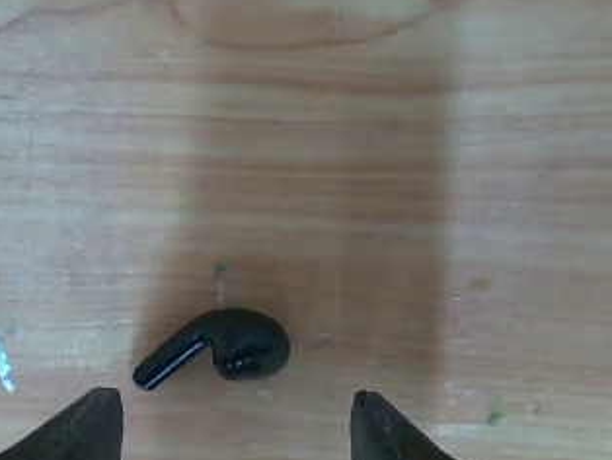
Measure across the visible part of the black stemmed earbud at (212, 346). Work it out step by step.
Actual span ~ 2.8 cm
Edges: (151, 353), (287, 338)
Span in the image = sqrt((287 - 151)**2 + (353 - 338)**2) = 137 px
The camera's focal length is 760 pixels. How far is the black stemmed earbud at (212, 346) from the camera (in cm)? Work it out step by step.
Depth = focal length * actual span / span in the image = 760 * 2.8 / 137 = 15.5 cm
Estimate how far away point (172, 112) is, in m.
0.138
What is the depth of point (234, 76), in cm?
13.5
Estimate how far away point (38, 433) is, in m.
0.119
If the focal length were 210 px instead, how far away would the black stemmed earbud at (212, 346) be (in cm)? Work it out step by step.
Depth = focal length * actual span / span in the image = 210 * 2.8 / 137 = 4.3 cm
